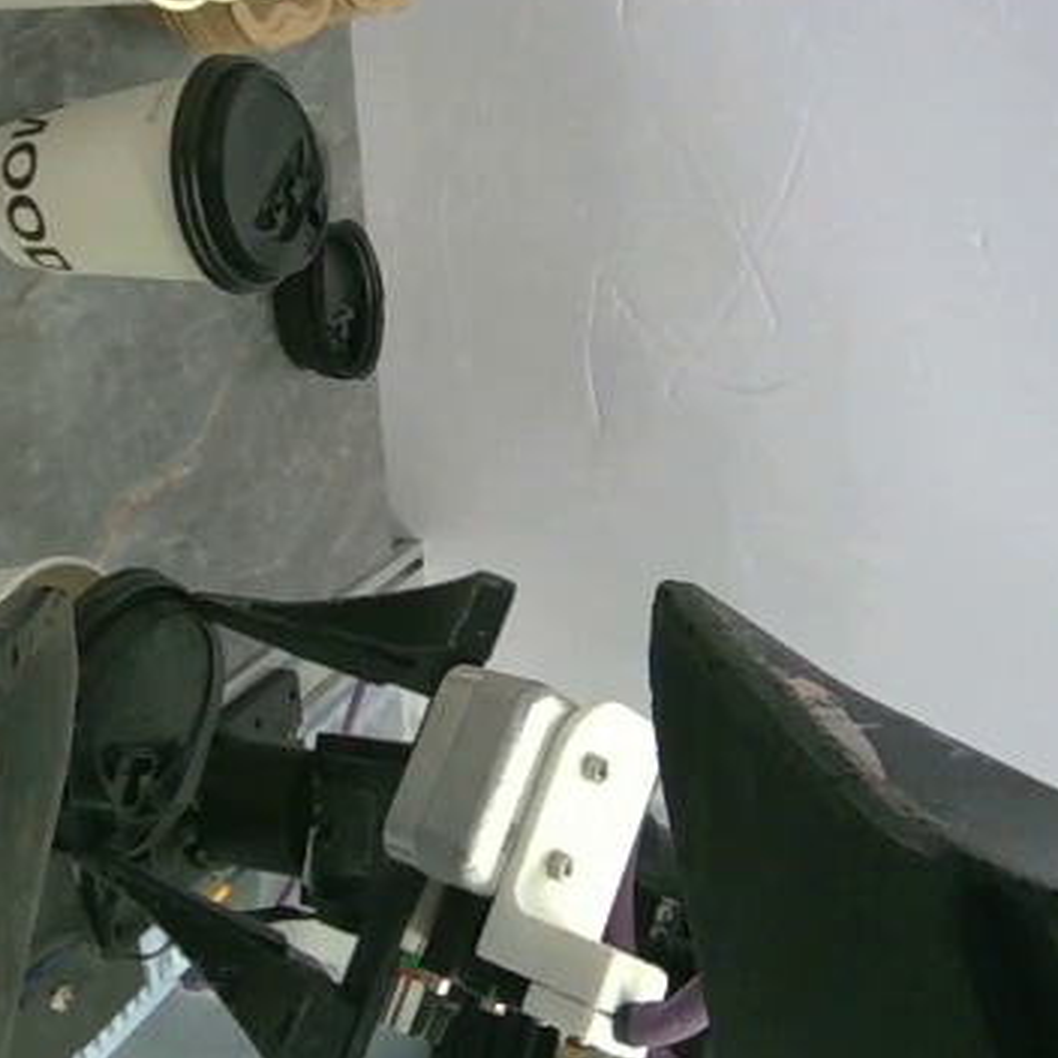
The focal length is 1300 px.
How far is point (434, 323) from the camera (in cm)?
89.2
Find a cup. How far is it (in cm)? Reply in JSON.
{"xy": [151, 181], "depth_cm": 46.7}
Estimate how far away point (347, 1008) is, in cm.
29.0
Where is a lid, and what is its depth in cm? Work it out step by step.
Location: (250, 151)
Endpoints: (237, 59), (260, 289)
Size in pixels = sqrt((260 - 237)^2 + (289 - 59)^2) = 231 px
Real size: about 8.4 cm
Distance from the camera = focal length * real size / size in pixels = 1300 * 8.4 / 231 = 47.3 cm
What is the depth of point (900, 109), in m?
0.747
